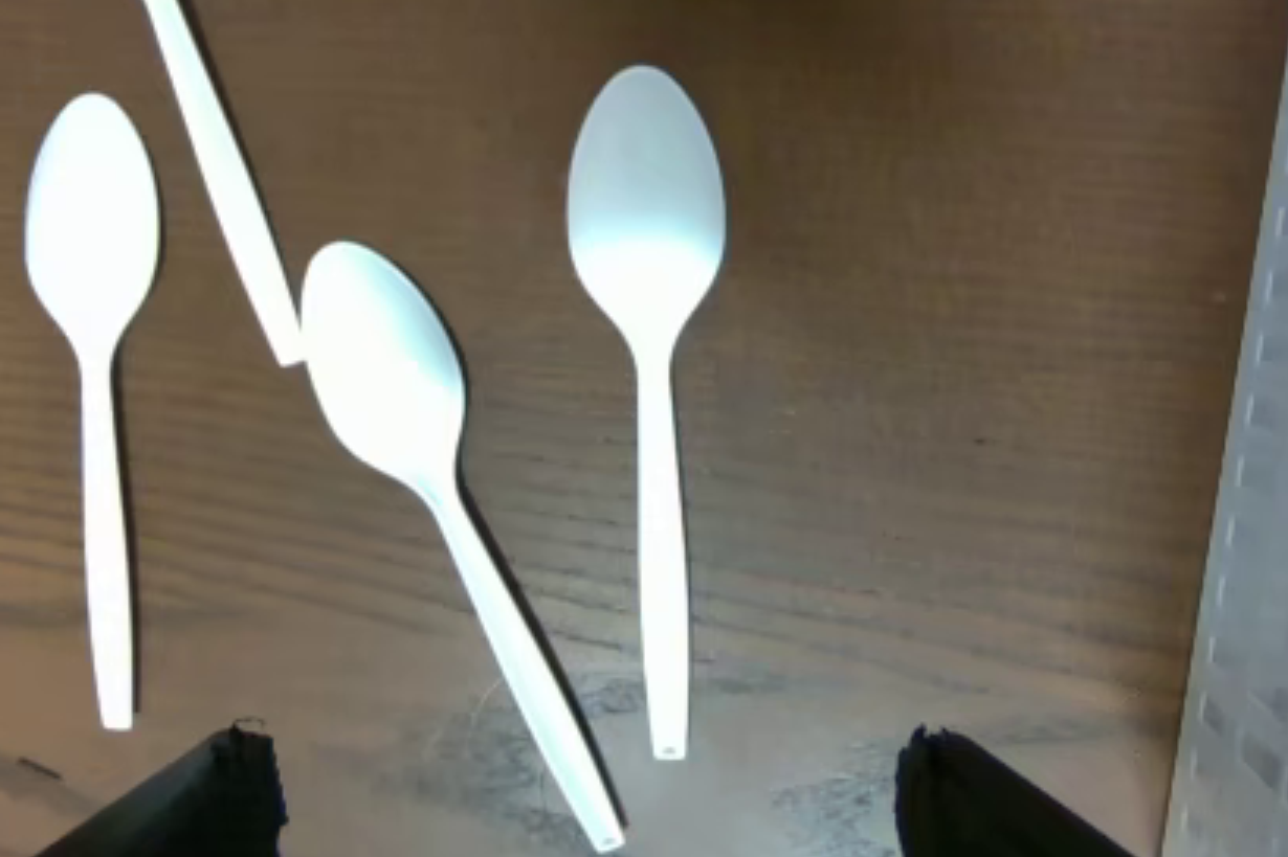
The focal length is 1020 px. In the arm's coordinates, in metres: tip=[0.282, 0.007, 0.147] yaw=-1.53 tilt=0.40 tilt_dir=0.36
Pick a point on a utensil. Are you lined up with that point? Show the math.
Utensil: pixel (642, 171)
Spot straight below the gripper: (657, 511)
Gap right in the picture: about -0.005 m
Gap up in the picture: about 0.082 m
Picture right, in the arm's axes = (cos(yaw), sin(yaw)) = (cos(-1.53), sin(-1.53)) = (0.041, -0.999)
Picture up, in the arm's axes = (-sin(yaw), cos(yaw)) = (0.999, 0.041)
Move = gap right * picture right + gap up * picture up = -0.005 * (0.041, -0.999) + 0.082 * (0.999, 0.041) = (0.082, 0.008) m
Target = tip + move = (0.282, 0.007) + (0.082, 0.008) = (0.364, 0.015) m
Length of the move = sqrt(0.082^2 + 0.008^2) = 0.082 m
Lined up (within 0.02 m)? 0.082 >= 0.02, so no
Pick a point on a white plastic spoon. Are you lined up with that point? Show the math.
White plastic spoon: pixel (89, 205)
Spot straight below the gripper: (657, 511)
Gap right in the picture: about -0.148 m
Gap up in the picture: about 0.076 m
Picture right, in the arm's axes = (cos(yaw), sin(yaw)) = (cos(-1.53), sin(-1.53)) = (0.041, -0.999)
Picture up, in the arm's axes = (-sin(yaw), cos(yaw)) = (0.999, 0.041)
Move = gap right * picture right + gap up * picture up = -0.148 * (0.041, -0.999) + 0.076 * (0.999, 0.041) = (0.070, 0.151) m
Target = tip + move = (0.282, 0.007) + (0.070, 0.151) = (0.352, 0.158) m
Length of the move = sqrt(0.070^2 + 0.151^2) = 0.166 m
Lined up (within 0.02 m)? 0.166 >= 0.02, so no
